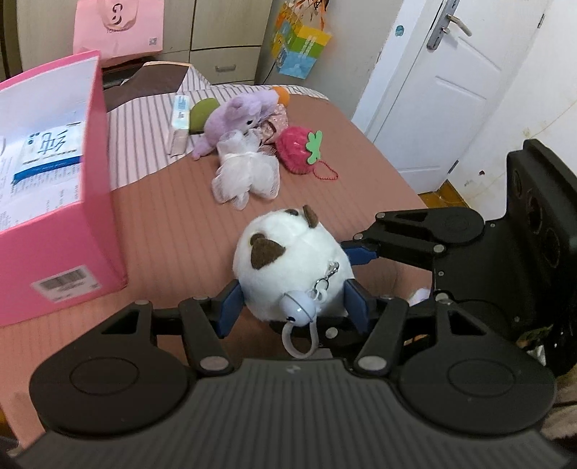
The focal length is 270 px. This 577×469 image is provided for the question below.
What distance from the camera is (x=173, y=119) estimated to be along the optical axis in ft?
0.89

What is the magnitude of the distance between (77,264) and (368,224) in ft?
0.95

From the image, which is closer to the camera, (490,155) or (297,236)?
(297,236)

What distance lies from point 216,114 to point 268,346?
22.9cm

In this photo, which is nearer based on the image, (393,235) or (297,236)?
(297,236)

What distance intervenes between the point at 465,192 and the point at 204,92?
1555mm

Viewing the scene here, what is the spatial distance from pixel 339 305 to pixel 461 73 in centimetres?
106.5

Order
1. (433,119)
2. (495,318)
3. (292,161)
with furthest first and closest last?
(433,119) → (292,161) → (495,318)

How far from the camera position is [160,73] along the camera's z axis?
460 mm

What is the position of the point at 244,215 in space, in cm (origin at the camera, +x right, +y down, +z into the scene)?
(-4.7, -0.7, 26.9)

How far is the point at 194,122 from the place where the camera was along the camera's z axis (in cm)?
31.2

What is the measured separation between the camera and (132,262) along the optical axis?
0.20 m

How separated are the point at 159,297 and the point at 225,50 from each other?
3.746ft

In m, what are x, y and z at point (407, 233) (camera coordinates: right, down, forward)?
(0.088, 0.008, 0.191)

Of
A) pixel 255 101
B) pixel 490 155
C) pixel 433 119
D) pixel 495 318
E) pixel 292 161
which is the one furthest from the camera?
pixel 490 155

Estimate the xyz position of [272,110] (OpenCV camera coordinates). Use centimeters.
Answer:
(-2.3, -13.9, 31.2)

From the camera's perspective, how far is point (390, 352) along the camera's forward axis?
63mm

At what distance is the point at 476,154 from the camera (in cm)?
124.8

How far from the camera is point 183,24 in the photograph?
76.5 centimetres

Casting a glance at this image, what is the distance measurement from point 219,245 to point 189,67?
1.580 ft

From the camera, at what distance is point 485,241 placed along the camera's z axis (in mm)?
146

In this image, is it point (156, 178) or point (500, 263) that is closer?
point (500, 263)

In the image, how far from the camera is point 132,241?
217 millimetres
